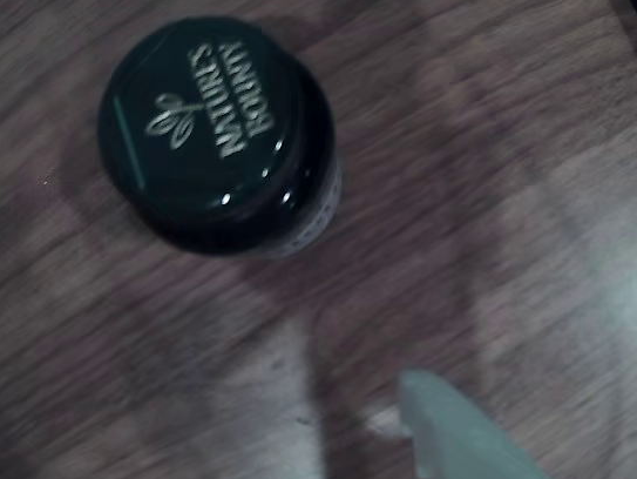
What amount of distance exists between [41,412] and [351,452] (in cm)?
13.2

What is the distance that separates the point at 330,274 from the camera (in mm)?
193

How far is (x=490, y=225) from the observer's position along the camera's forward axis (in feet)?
0.630

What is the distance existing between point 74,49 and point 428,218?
0.524ft

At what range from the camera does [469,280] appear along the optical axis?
19.2 centimetres

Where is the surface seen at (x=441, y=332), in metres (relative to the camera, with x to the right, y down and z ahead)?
(0.045, 0.035, 0.192)

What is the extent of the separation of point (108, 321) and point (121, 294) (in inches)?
0.49

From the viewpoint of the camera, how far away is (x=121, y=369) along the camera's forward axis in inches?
7.66

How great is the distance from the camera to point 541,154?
192 mm

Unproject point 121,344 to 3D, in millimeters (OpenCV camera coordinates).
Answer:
(-77, 41, 195)

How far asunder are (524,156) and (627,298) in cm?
7.4

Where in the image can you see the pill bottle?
(214, 135)

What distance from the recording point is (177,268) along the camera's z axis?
0.194 m

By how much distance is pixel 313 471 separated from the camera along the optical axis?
0.635 feet

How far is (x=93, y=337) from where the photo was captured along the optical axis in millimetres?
195
